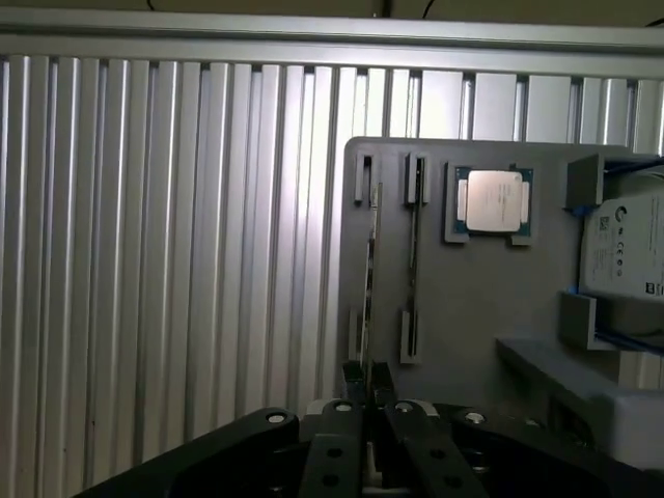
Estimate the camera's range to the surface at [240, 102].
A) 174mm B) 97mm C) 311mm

C

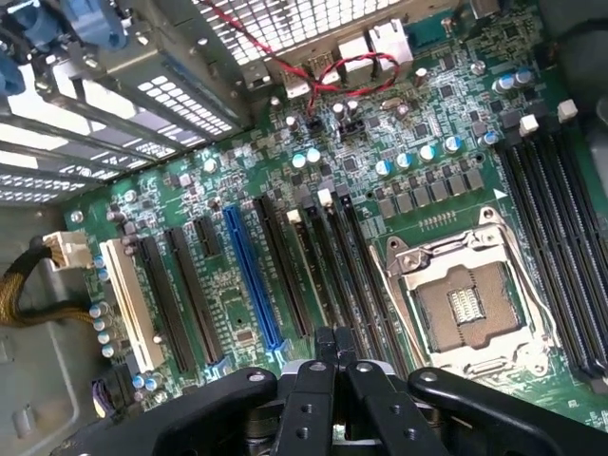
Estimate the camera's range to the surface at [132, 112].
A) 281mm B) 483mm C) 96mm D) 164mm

D

